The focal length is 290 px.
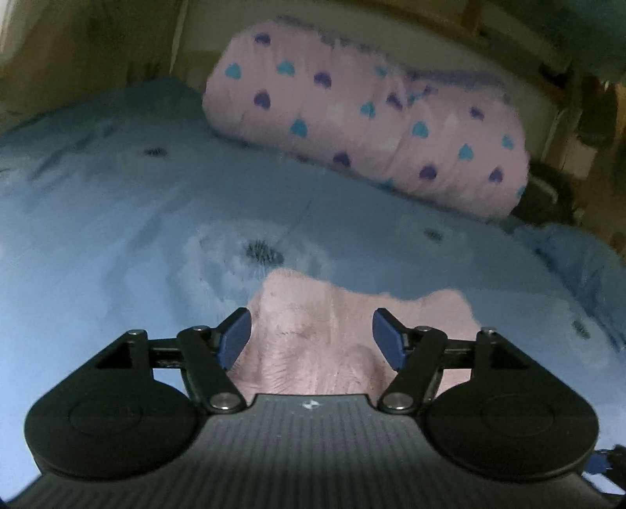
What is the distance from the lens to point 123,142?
0.539 meters

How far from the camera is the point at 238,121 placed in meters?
0.643

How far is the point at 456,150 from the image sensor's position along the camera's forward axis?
1.934 ft

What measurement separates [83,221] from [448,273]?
52.1cm

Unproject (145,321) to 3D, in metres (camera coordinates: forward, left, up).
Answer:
(0.212, 0.141, -0.064)

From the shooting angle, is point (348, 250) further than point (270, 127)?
No

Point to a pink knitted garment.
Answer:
(313, 313)

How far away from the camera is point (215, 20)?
976mm

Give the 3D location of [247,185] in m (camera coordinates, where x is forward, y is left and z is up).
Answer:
(0.497, 0.115, 0.104)

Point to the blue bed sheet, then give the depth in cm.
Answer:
(117, 235), 28.7 cm

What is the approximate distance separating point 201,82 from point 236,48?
0.726 m

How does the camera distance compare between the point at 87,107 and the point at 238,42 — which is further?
the point at 87,107

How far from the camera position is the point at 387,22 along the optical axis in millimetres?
930

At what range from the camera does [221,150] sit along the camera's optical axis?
63.5cm

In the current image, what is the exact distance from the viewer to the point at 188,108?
0.968m

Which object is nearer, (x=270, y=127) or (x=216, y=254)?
(x=216, y=254)

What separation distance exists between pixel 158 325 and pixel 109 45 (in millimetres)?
1052

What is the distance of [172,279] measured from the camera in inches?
10.27

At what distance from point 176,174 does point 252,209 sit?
6.67 inches
